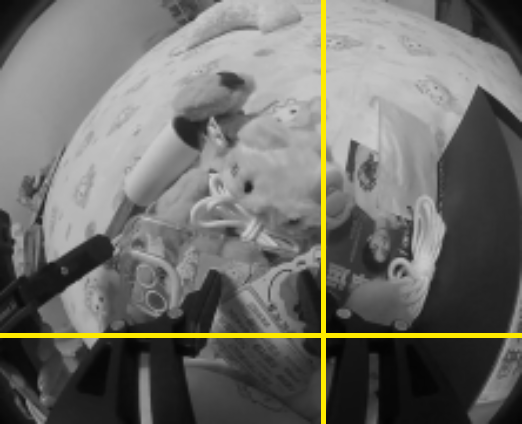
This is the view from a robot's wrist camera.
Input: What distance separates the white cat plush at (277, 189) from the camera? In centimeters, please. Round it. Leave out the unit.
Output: 9
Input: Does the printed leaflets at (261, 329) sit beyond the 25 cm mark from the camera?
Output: No
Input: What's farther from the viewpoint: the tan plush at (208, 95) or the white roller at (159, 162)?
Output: white roller
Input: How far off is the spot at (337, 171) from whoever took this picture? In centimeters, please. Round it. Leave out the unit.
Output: 9
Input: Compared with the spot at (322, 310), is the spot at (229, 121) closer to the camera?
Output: No
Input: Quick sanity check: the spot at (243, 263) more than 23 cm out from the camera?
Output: No
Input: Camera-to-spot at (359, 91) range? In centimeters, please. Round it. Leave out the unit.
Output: 17
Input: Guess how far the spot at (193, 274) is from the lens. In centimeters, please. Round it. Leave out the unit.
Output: 12
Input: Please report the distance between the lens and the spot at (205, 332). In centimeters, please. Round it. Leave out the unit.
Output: 8
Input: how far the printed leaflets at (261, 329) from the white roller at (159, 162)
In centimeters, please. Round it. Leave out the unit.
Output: 14
